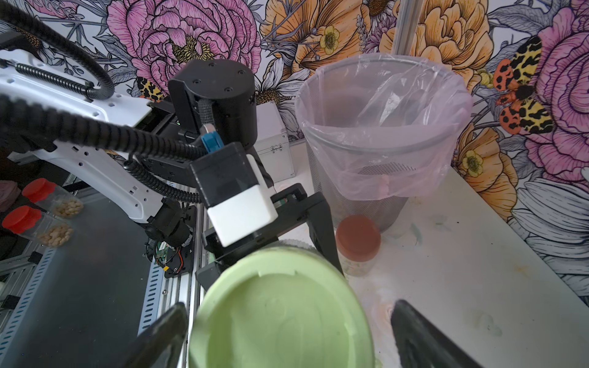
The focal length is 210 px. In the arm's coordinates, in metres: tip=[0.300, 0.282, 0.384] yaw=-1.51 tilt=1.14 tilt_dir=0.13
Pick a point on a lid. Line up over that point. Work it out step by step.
Lid: pixel (281, 318)
Spot straight below the gripper: (291, 312)
Error right in the picture ≈ -0.006 m
Error up in the picture ≈ -0.002 m
Picture right, in the arm's axes = (cos(yaw), sin(yaw)) = (cos(-1.51), sin(-1.51)) = (0.061, -0.998)
Picture up, in the arm's axes = (-sin(yaw), cos(yaw)) = (0.998, 0.061)
Move = error right * picture right + error up * picture up = -0.006 * (0.061, -0.998) + (-0.002) * (0.998, 0.061) = (-0.002, 0.006) m
Target = tip + move = (0.300, 0.282) + (-0.002, 0.006) = (0.298, 0.288) m
Distance to move = sqrt((-0.002)^2 + 0.006^2) = 0.006 m
Lined up already (within 0.02 m)? 0.006 < 0.02, so yes
